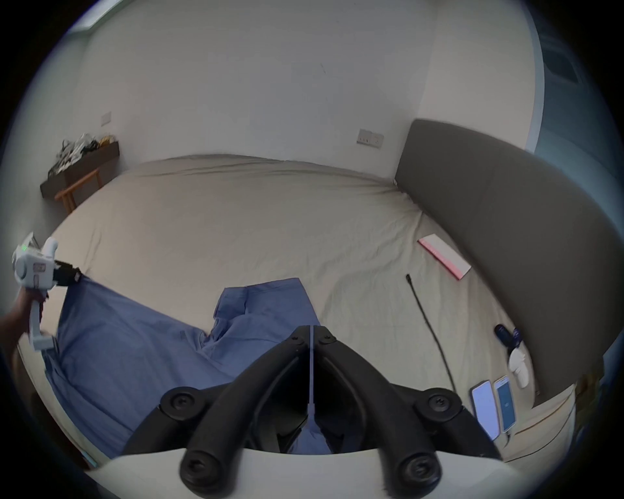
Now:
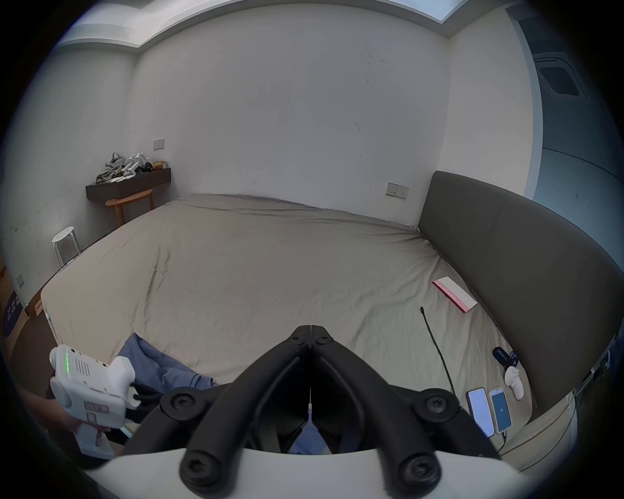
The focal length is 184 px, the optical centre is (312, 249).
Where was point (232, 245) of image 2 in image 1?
[167, 212]
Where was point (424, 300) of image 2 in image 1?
[409, 265]
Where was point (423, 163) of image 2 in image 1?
[401, 109]
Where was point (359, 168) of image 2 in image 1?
[325, 113]
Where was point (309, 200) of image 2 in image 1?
[268, 152]
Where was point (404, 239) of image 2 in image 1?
[379, 191]
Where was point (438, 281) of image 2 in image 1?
[423, 239]
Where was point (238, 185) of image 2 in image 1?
[188, 145]
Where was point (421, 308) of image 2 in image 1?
[407, 276]
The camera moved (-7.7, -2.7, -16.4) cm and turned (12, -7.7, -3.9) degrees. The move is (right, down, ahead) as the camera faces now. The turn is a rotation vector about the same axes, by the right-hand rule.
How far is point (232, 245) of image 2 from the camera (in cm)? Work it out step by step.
In image 1: (167, 212)
Lens distortion: too large to triangulate
Depth by eye ≈ 74.5 cm
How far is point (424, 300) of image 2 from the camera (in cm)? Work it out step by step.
In image 1: (409, 265)
Lens distortion: too large to triangulate
Depth by eye ≈ 59.2 cm
